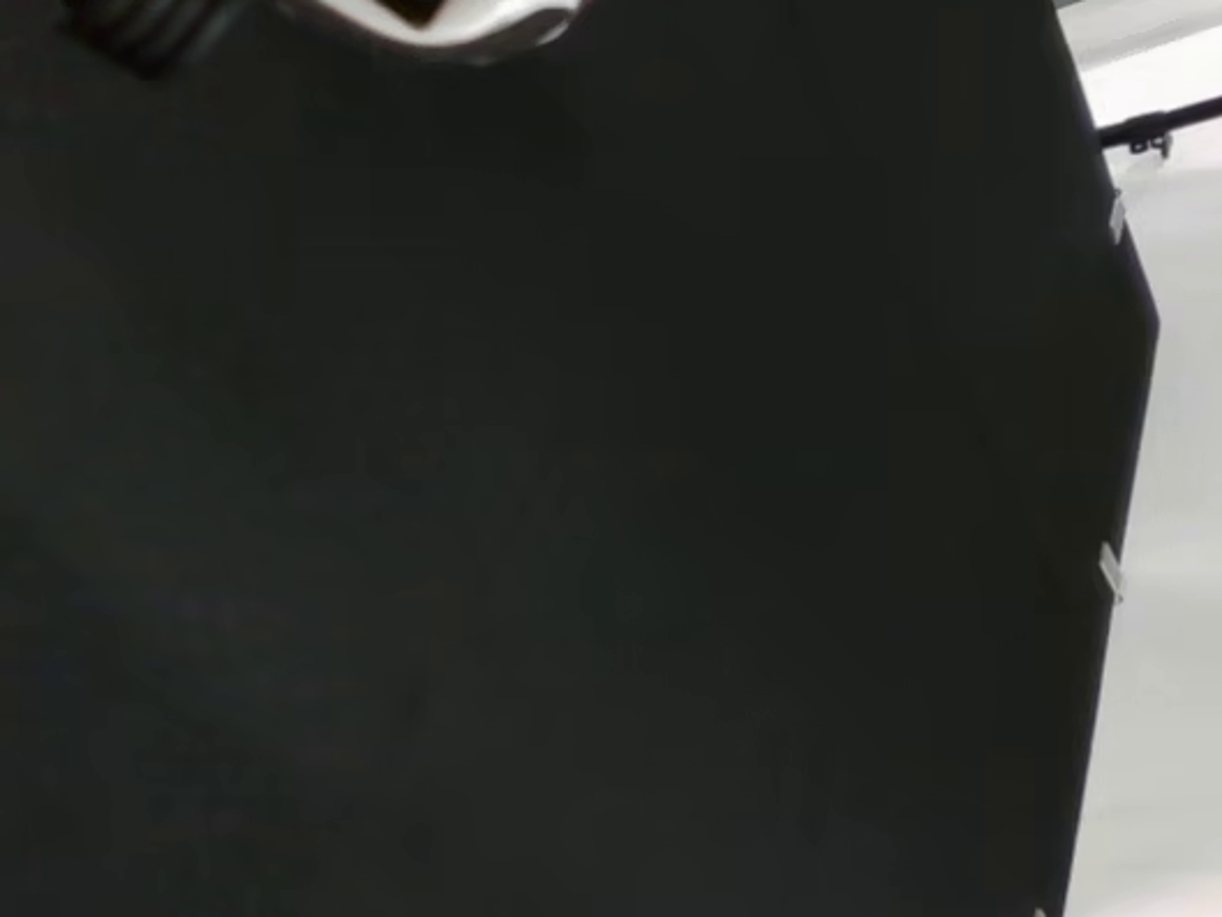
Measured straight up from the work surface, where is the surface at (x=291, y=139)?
Its height is 0.0 cm.
